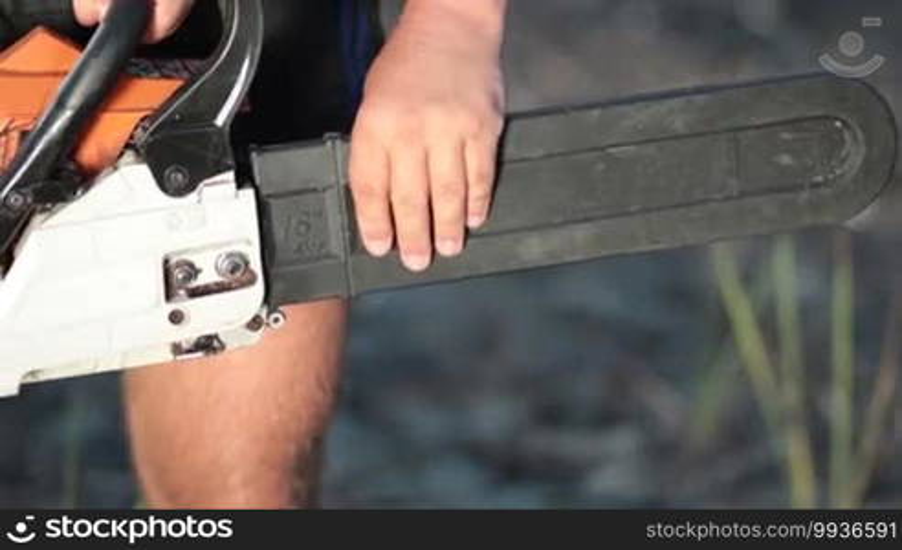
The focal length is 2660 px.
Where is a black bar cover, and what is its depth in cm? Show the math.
Position in the image: (605, 186)
Opposite edges: (264, 241), (891, 136)
Apparent size = sqrt((891 - 264)^2 + (241 - 136)^2) = 636 px
Actual size: about 41.4 cm
Distance from the camera = focal length * actual size / apparent size = 2660 * 41.4 / 636 = 173.2 cm
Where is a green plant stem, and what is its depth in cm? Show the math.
Position in the image: (844, 373)
Opposite edges: (840, 505), (844, 233)
Apparent size = sqrt((844 - 840)^2 + (505 - 233)^2) = 272 px
Actual size: about 27.8 cm
Distance from the camera = focal length * actual size / apparent size = 2660 * 27.8 / 272 = 271.9 cm
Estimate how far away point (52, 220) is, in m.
1.622
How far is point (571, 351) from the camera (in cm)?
280.3
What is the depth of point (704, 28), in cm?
310.8
